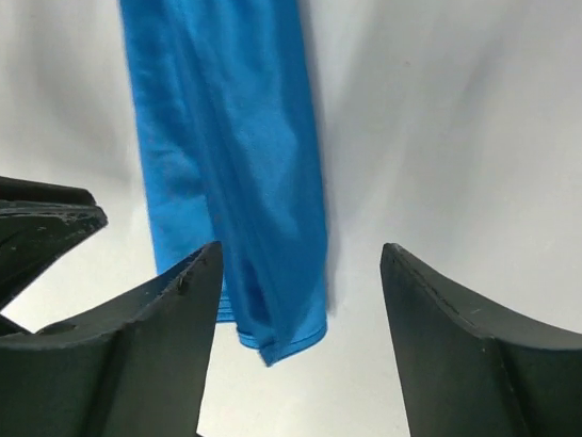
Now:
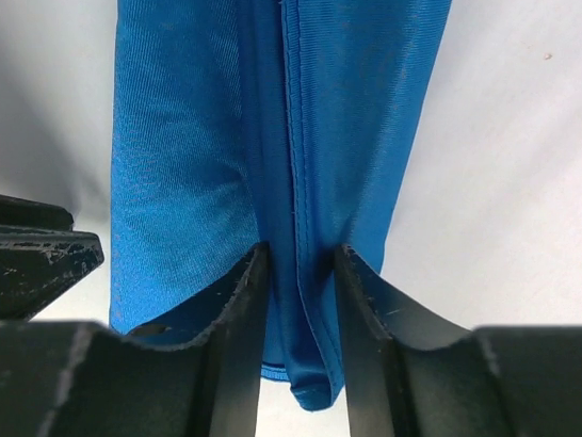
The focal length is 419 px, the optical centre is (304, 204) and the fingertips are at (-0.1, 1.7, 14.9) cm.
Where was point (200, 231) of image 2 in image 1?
[197, 225]
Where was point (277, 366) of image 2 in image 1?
[248, 334]
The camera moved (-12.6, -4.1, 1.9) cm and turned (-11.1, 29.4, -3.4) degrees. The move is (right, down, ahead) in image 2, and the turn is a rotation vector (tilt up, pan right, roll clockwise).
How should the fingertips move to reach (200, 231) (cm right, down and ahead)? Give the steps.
Match in image 1: (197, 225)
Lens distortion: small
Without the rotation = (197, 225) rotated by (11.1, -29.4, 3.4) degrees = (-100, 118)
Shift in x = -100 - 200 = -300 px
Pixels from centre = -100 - 304 = -404 px
Depth = (focal length × move right - pixels from centre × move ahead) / shift = (419 × (-12.6) - (-404) × 1.9) / (-300) = (-5279.4 - (-767.6)) / (-300) = -4511.8 / (-300) = 15.0 cm
Right of the camera = (x - centre x) × depth / focal length = (200 - 304) × 15.0 / 419 = -3.7 cm
Down from the camera = (y - centre y) × depth / focal length = (231 - 204) × 15.0 / 419 = 1.0 cm
From the fingertips = (right, down, depth) - fingertips = (-3.7, 1.0, 15.0) - (-0.1, 1.7, 14.9) = (-3.6, -0.7, 0.1) cm
Would closing now pinch that exact spot? maybe
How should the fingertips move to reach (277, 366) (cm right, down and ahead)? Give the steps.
Match in image 1: (248, 334)
Lens distortion: small
Without the rotation = (248, 334) rotated by (11.1, -29.4, 3.4) degrees = (-11, 256)
Shift in x = -11 - 277 = -288 px
Pixels from centre = -11 - 304 = -315 px
Depth = (focal length × move right - pixels from centre × move ahead) / shift = (419 × (-12.6) - (-315) × 1.9) / (-288) = (-5279.4 - (-598.5)) / (-288) = -4680.9 / (-288) = 16.3 cm
Right of the camera = (x - centre x) × depth / focal length = (277 - 304) × 16.3 / 419 = -1.1 cm
Down from the camera = (y - centre y) × depth / focal length = (366 - 204) × 16.3 / 419 = 6.3 cm
From the fingertips = (right, down, depth) - fingertips = (-1.1, 6.3, 16.3) - (-0.1, 1.7, 14.9) = (-1.0, 4.6, 1.4) cm
Would closing now pinch that exact spot? no
